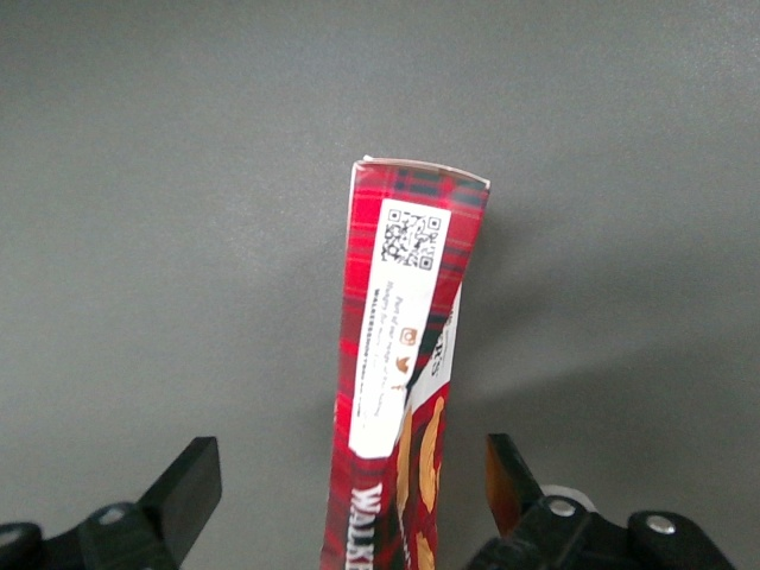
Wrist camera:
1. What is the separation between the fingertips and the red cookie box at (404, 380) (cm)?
My estimate: 4.7 centimeters.
